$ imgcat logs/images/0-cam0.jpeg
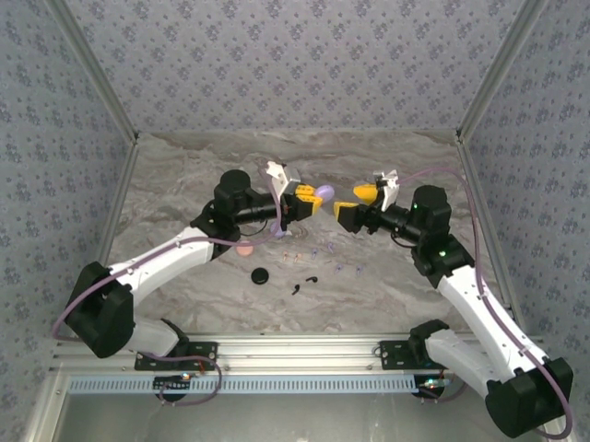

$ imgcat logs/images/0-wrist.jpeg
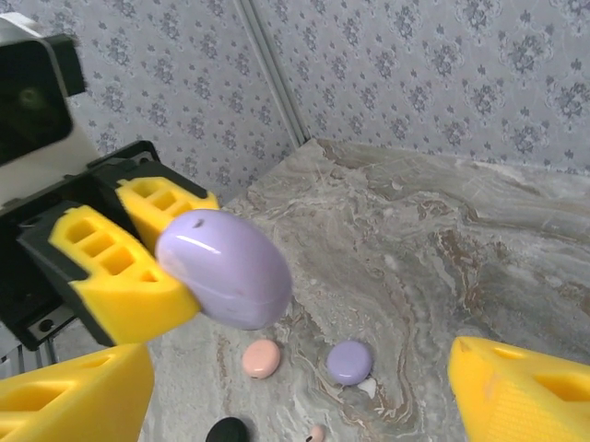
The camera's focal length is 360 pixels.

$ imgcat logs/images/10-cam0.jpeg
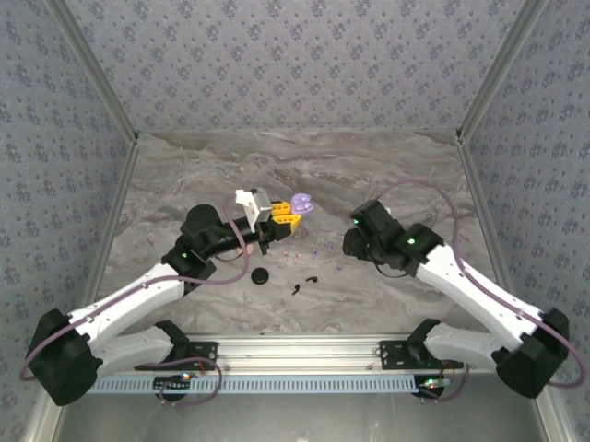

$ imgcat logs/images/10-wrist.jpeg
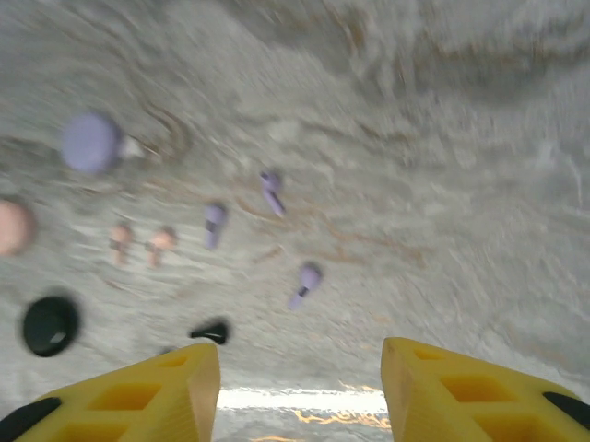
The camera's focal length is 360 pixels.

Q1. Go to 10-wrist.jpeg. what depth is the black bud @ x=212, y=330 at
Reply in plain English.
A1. It's 26.2 cm away.

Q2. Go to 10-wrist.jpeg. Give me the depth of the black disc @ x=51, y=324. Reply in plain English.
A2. 28.7 cm or so.

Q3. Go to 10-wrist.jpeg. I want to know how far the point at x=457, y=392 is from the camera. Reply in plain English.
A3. About 7.1 cm from the camera.

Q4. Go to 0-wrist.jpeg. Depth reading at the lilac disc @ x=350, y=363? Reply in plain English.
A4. Close to 38.7 cm.

